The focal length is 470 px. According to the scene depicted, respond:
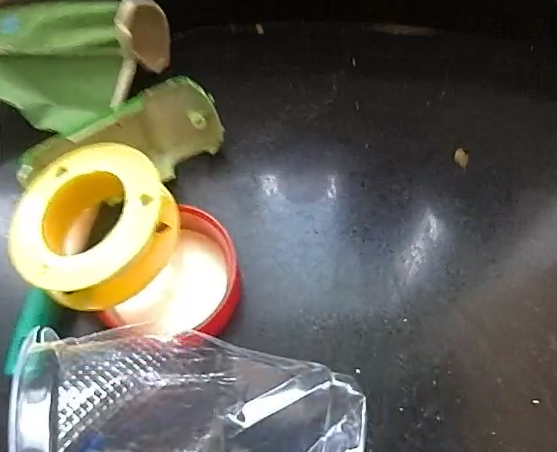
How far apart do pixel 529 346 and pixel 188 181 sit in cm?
15.1

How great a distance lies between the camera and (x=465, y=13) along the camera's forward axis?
0.209 metres

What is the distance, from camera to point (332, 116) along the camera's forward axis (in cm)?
20.3

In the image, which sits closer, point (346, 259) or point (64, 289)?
point (64, 289)

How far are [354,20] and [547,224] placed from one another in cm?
13.4

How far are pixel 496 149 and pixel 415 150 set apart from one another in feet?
0.132

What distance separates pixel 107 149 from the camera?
162 mm

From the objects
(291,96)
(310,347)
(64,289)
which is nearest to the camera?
(64,289)

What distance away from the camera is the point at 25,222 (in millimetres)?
147

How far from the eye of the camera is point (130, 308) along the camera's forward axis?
0.506 feet

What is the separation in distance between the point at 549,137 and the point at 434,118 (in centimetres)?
6.1

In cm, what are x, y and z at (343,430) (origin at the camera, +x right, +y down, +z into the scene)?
(1.5, 4.5, 9.5)

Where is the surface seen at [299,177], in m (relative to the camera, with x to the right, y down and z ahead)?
(0.009, -0.020, 0.189)

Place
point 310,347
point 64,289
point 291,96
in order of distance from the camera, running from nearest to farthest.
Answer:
1. point 64,289
2. point 310,347
3. point 291,96

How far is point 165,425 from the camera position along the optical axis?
88mm

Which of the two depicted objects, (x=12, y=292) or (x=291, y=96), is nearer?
(x=12, y=292)

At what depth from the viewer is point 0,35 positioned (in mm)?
182

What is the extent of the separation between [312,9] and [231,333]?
6.47 inches

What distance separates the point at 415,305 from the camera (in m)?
0.163

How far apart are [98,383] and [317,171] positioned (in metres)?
0.127

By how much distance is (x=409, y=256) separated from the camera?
0.172 m

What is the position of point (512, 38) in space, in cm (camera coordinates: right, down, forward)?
(12.8, -10.8, 21.6)
